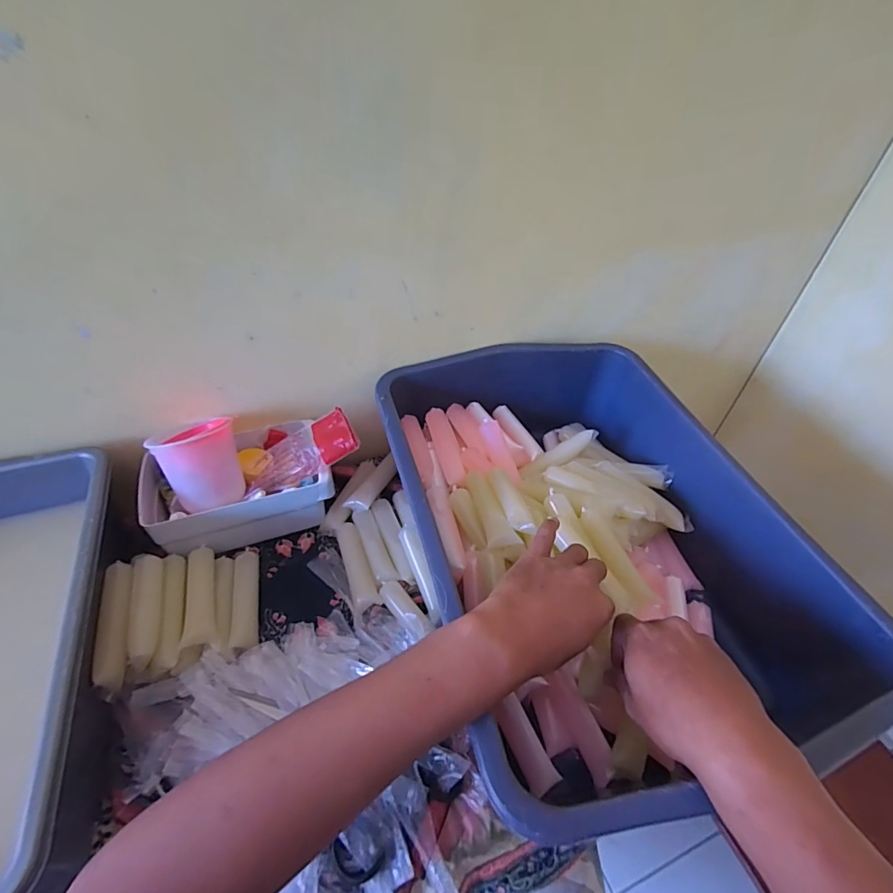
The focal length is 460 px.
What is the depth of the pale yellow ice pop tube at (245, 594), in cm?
50.4
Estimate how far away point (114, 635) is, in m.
0.420
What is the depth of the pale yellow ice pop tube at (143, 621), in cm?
43.9
